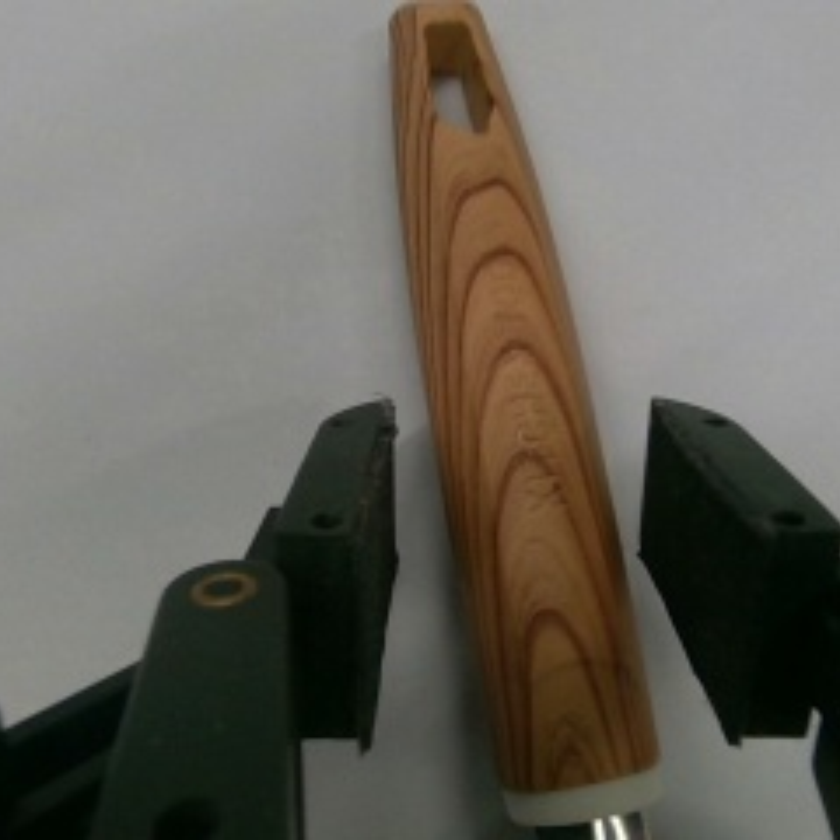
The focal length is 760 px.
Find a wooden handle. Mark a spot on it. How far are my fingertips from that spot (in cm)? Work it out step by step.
Where the fingertips would meet: at (506, 470), depth ≈ 11.4 cm
Wooden handle: at (512, 439), depth ≈ 10.2 cm
Forward = object depth - fingertip depth = 10.2 - 11.4 = -1.2 cm
Right of the fingertips ≈ 0.0 cm
Down from the fingertips ≈ -0.5 cm
Straight-line distance = √(forward² + right² + down²) = √((-1.2)² + 0.0² + (-0.5)²) = 1.3 cm
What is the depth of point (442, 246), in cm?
11.0
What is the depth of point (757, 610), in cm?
7.0
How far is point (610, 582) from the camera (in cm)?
8.6
